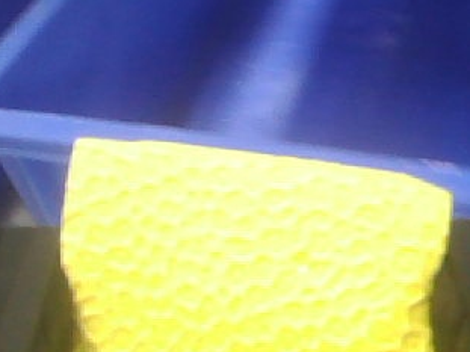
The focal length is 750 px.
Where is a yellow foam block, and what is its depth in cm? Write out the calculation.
Pixel: (251, 287)
Endpoints: (75, 298), (429, 316)
Size in the image = sqrt((429 - 75)^2 + (316 - 298)^2) = 354 px
Physical size ≈ 5.1 cm
Depth = focal length * physical size / size in the image = 750 * 5.1 / 354 = 10.8 cm
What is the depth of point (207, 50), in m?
0.683
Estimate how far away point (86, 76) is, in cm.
52.0
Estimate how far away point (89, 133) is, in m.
0.382
